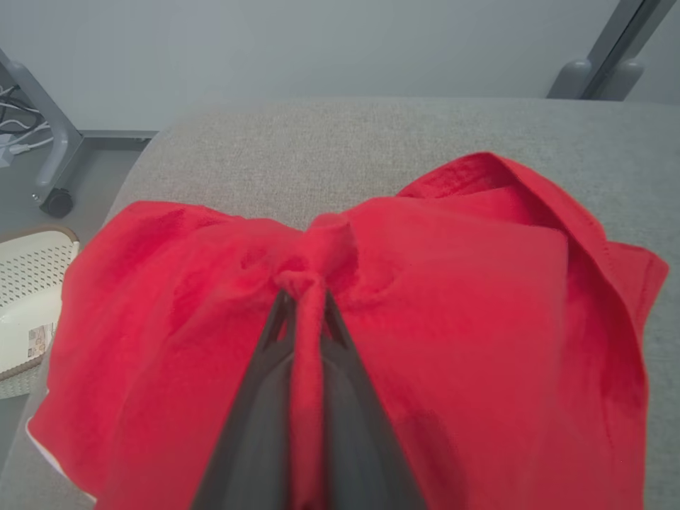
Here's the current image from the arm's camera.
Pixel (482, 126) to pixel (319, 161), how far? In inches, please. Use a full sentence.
Going straight from pixel (482, 126) to pixel (319, 161) covers 5.3 inches.
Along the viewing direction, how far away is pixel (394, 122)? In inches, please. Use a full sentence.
The distance from the camera to pixel (394, 122) comes out to 11.8 inches.
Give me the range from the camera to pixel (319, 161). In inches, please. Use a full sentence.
The depth of pixel (319, 161) is 10.9 inches.
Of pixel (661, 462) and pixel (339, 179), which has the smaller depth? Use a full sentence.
Depth-wise, of pixel (661, 462) and pixel (339, 179), the nearer is pixel (661, 462).
